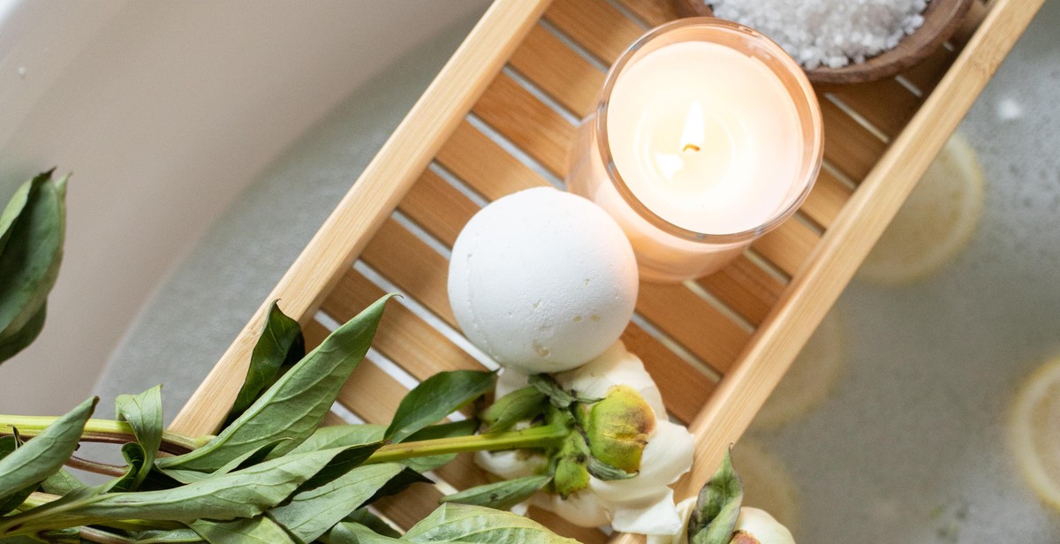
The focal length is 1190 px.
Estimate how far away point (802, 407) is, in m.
0.523
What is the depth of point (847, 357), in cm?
52.6
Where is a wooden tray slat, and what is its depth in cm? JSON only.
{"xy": [434, 296], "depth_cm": 42.6}
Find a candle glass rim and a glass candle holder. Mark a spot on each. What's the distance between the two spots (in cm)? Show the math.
Candle glass rim: at (781, 59), depth ≈ 39.1 cm
Glass candle holder: at (699, 144), depth ≈ 40.0 cm
Difference in the image plane ≈ 3.7 cm
Depth difference = 40.0 − 39.1 = 0.9 cm
Straight-line distance = √(difference in the image plane² + depth difference²) = √(3.7² + 0.9²) = 3.8 cm
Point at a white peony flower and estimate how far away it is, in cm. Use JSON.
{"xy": [618, 494], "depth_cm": 37.3}
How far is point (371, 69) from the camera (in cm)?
54.5
